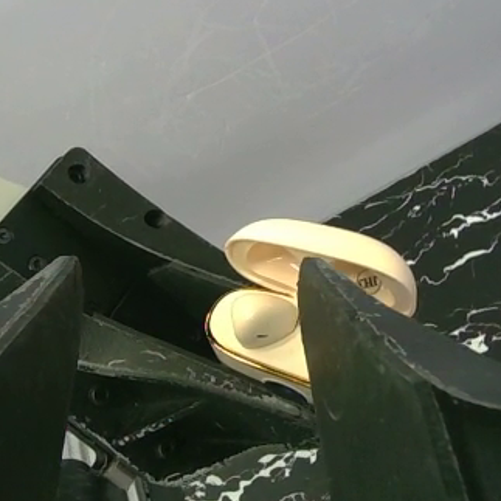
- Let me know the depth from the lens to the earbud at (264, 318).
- 16.6 cm
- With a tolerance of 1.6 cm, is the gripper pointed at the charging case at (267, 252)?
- nope
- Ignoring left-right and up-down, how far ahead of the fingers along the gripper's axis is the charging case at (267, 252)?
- 1.4 cm
